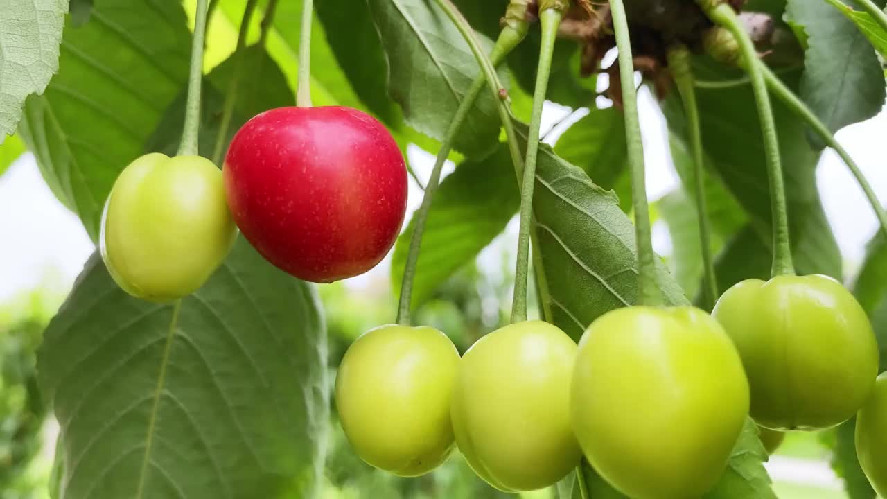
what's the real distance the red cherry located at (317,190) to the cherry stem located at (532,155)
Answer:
0.026 metres
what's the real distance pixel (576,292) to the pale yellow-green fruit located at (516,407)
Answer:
0.028 metres
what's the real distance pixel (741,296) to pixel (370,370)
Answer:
0.044 metres
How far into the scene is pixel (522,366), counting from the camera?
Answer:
0.133 metres
